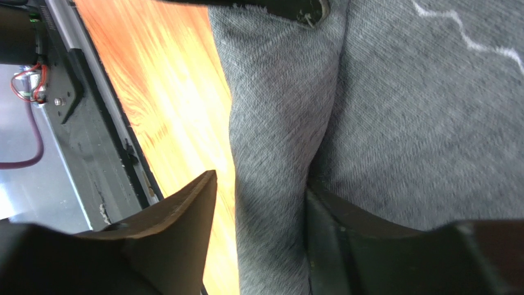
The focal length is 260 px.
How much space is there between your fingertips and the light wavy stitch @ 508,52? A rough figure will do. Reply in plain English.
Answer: Measured at the fingertips, my distance to the light wavy stitch @ 508,52 is 12 cm.
